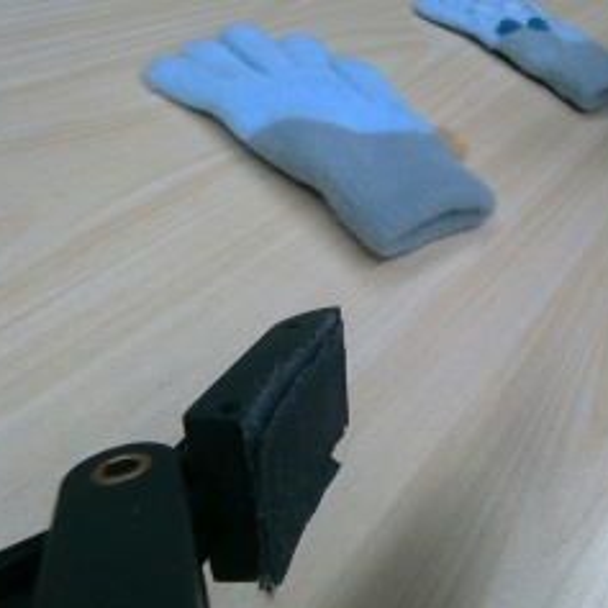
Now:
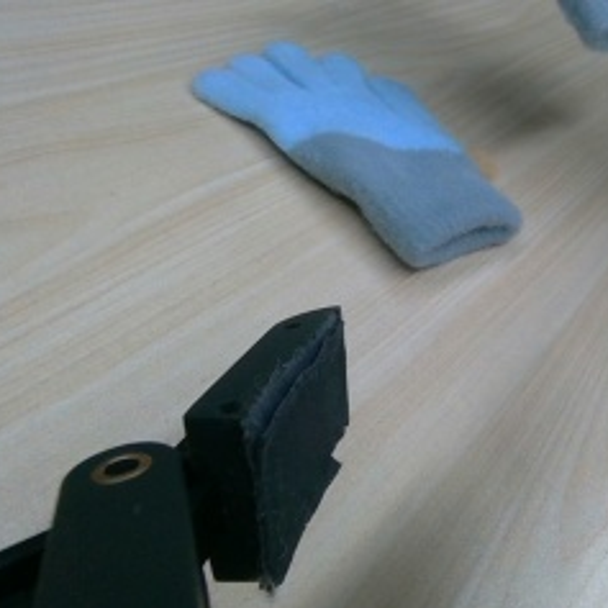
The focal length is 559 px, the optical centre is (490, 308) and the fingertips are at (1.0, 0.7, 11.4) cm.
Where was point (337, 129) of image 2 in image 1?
[298, 115]
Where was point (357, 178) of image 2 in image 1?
[320, 165]
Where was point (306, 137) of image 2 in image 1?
[266, 124]
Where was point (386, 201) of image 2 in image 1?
[350, 188]
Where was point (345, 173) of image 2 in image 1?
[306, 161]
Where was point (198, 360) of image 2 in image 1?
[158, 364]
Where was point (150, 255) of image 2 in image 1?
[102, 257]
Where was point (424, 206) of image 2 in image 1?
[391, 192]
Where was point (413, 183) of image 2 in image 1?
[379, 168]
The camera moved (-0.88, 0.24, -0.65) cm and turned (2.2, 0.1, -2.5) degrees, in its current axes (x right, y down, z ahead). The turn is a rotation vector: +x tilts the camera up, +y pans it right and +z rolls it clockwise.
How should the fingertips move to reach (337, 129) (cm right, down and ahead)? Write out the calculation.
In image 1: (298, 115)
Lens distortion: small
Without the rotation = (298, 115) rotated by (-2.2, -0.1, 2.5) degrees = (307, 131)
Parallax in x = 307 - 337 = -30 px
Pixels from centre = 307 - 490 = -183 px
Depth = (focal length × move right - pixels from centre × move ahead) / parallax = (559 × (-0.88) - (-183) × (-0.65)) / (-30) = (-491.92 - 118.95) / (-30) = -610.87 / (-30) = 20.4 cm
Right of the camera = (x - centre x) × depth / focal length = (337 - 490) × 20.4 / 559 = -5.6 cm
Down from the camera = (y - centre y) × depth / focal length = (129 - 308) × 20.4 / 559 = -6.5 cm
From the fingertips = (right, down, depth) - fingertips = (-5.6, -6.5, 20.4) - (1.0, 0.7, 11.4) = (-6.6, -7.2, 9.0) cm
Between the fingers? no
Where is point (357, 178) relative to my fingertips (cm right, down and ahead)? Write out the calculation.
In image 1: (320, 165)
Lens distortion: small
Without the rotation = (320, 165) rotated by (-2.2, -0.1, 2.5) degrees = (326, 180)
Parallax in x = 326 - 357 = -31 px
Pixels from centre = 326 - 490 = -164 px
Depth = (focal length × move right - pixels from centre × move ahead) / parallax = (559 × (-0.88) - (-164) × (-0.65)) / (-31) = (-491.92 - 106.6) / (-31) = -598.52 / (-31) = 19.3 cm
Right of the camera = (x - centre x) × depth / focal length = (357 - 490) × 19.3 / 559 = -4.6 cm
Down from the camera = (y - centre y) × depth / focal length = (178 - 308) × 19.3 / 559 = -4.5 cm
From the fingertips = (right, down, depth) - fingertips = (-4.6, -4.5, 19.3) - (1.0, 0.7, 11.4) = (-5.6, -5.2, 7.9) cm
Between the fingers? no
